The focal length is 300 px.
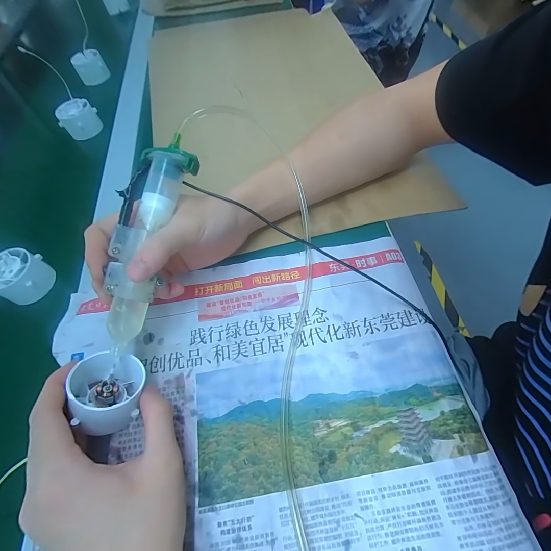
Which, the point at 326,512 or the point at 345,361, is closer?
the point at 326,512

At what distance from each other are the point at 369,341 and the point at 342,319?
0.030 metres

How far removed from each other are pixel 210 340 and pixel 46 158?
1.767m

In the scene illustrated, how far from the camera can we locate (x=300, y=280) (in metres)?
0.301

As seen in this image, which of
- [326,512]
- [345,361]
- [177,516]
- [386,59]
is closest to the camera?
[177,516]

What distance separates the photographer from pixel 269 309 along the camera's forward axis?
0.285 meters

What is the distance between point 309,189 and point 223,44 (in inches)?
21.57

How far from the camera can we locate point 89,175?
1.665m

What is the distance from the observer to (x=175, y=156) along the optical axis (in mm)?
231

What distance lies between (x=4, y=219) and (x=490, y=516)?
88.89 inches

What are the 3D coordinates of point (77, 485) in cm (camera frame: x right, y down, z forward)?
(-11.1, 11.7, 16.5)

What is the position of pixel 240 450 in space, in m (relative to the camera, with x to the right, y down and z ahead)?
(-0.027, 0.134, 0.228)

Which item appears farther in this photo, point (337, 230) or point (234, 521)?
point (337, 230)

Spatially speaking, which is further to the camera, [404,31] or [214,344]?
[404,31]

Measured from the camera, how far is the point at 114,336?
8.81 inches

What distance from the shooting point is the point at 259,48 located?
65.4cm

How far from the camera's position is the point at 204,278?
1.010 ft

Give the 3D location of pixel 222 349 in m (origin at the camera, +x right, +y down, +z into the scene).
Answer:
(-0.048, 0.067, 0.269)

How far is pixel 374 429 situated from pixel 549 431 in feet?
0.480

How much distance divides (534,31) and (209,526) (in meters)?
0.429

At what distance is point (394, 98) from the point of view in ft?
1.036

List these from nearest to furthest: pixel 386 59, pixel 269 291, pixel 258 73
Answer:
1. pixel 269 291
2. pixel 258 73
3. pixel 386 59

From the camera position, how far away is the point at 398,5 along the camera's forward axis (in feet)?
2.306
